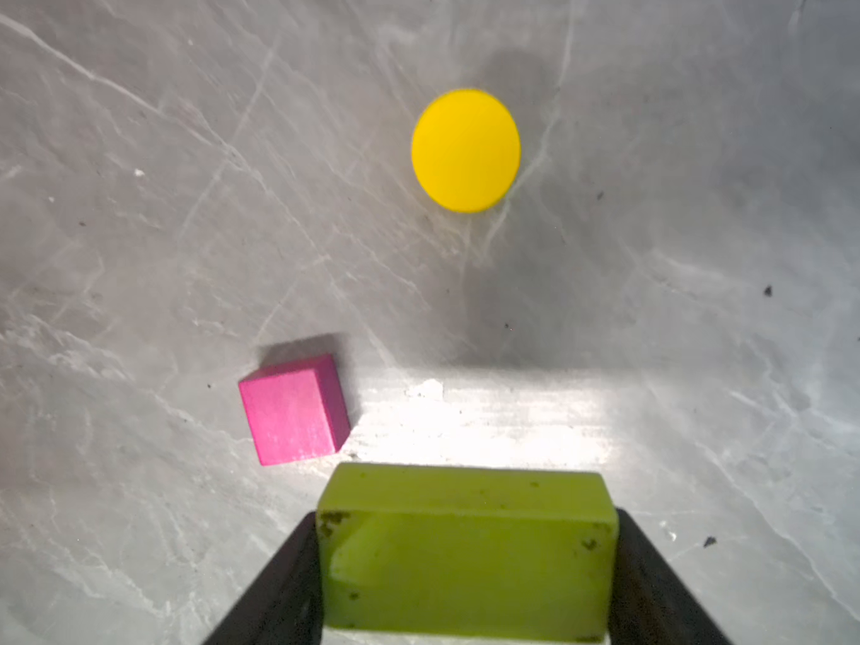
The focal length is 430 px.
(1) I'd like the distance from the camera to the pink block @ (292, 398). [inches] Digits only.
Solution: 5.7
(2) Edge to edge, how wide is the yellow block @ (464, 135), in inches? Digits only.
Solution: 1.2
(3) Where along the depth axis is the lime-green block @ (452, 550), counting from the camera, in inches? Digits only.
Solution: 3.4
